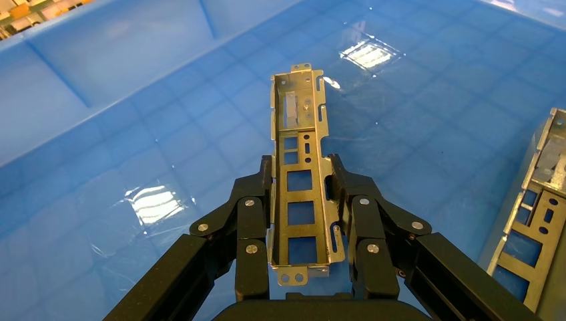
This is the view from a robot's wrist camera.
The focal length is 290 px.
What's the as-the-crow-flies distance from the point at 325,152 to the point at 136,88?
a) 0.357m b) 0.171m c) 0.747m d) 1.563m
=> b
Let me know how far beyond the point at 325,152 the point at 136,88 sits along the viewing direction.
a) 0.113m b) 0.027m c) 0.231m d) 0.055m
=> d
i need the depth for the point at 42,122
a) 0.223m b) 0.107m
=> a
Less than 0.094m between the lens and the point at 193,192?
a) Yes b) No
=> b
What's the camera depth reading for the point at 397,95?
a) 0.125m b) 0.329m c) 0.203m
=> c
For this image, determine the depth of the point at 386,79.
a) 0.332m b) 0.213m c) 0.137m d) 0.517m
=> b
